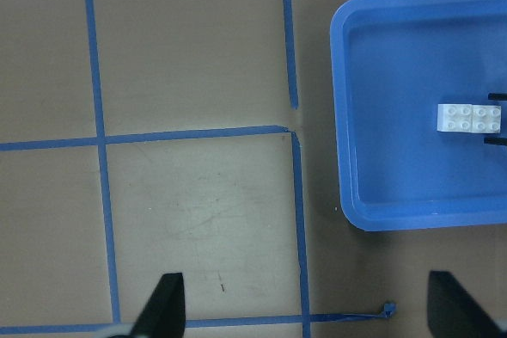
Measured against the claw, the white block near (x=455, y=118) lies right.
Depth-wise, along the approach, the white block near (x=455, y=118) lies in front of the fingers by 0.309 meters.
